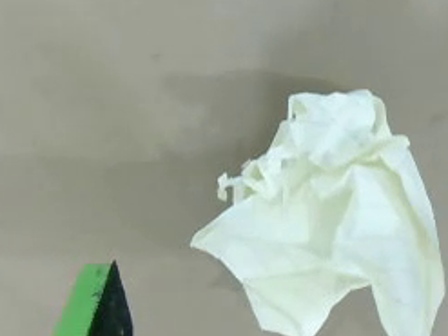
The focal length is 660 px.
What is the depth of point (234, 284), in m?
0.20
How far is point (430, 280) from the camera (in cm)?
15.9
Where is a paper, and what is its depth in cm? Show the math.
Location: (329, 218)
Edge pixels: (220, 178), (438, 251)
Size in pixels = √((438 − 220)² + (251 − 178)²) = 230 px
Actual size ≈ 6.0 cm
Depth = focal length × actual size ÷ size in pixels = 660 × 6.0 ÷ 230 = 17.2 cm
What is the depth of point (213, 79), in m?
0.19
